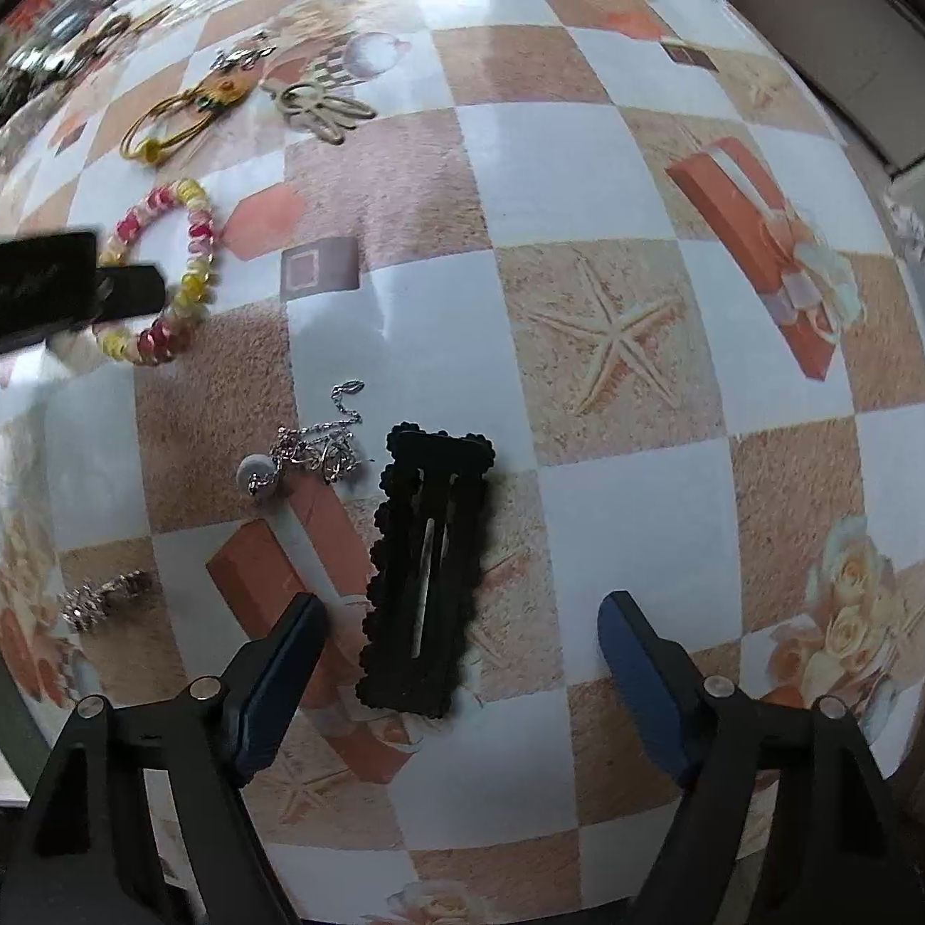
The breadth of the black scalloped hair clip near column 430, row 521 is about 2.6 centimetres.
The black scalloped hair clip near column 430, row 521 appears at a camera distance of 10.7 centimetres.
